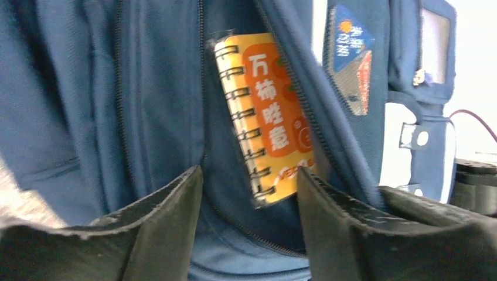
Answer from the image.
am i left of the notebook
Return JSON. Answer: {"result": true}
